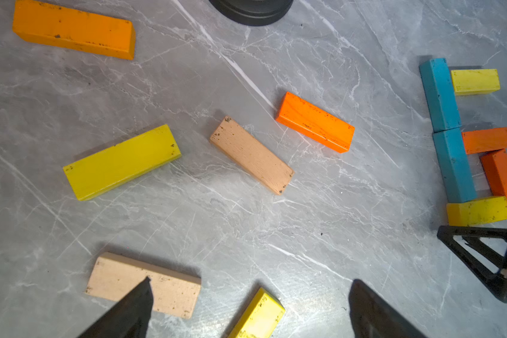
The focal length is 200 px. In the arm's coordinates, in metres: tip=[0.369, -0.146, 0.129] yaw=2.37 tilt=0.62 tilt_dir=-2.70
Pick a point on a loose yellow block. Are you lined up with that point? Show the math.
Loose yellow block: pixel (250, 324)
Where the gripper would land if it went straight down: (226, 242)
Gap right in the image ≈ 0.022 m
Gap up in the image ≈ -0.069 m
Image right, in the arm's axes = (cos(yaw), sin(yaw)) = (cos(2.37), sin(2.37)) = (-0.717, 0.697)
Image up, in the arm's axes = (-sin(yaw), cos(yaw)) = (-0.697, -0.717)
Move = gap right · image right + gap up · image up = 0.022 · (-0.717, 0.697) + (-0.069) · (-0.697, -0.717) = (0.032, 0.065) m
Target = tip + move = (0.369, -0.146) + (0.032, 0.065) = (0.401, -0.081) m
Length of the move = √(0.032² + 0.065²) = 0.072 m
Lined up (within 0.02 m)? 0.072 ≥ 0.02, so no
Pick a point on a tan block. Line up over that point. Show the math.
Tan block: pixel (174, 290)
Where the gripper would land if it went straight down: (226, 242)
Gap right in the image ≈ -0.047 m
Gap up in the image ≈ -0.033 m
Image right, in the arm's axes = (cos(yaw), sin(yaw)) = (cos(2.37), sin(2.37)) = (-0.717, 0.697)
Image up, in the arm's axes = (-sin(yaw), cos(yaw)) = (-0.697, -0.717)
Move = gap right · image right + gap up · image up = -0.047 · (-0.717, 0.697) + (-0.033) · (-0.697, -0.717) = (0.057, -0.009) m
Target = tip + move = (0.369, -0.146) + (0.057, -0.009) = (0.426, -0.155) m
Length of the move = √(0.057² + (-0.009)²) = 0.058 m
Lined up to begin with (within 0.02 m)? 0.058 ≥ 0.02, so no
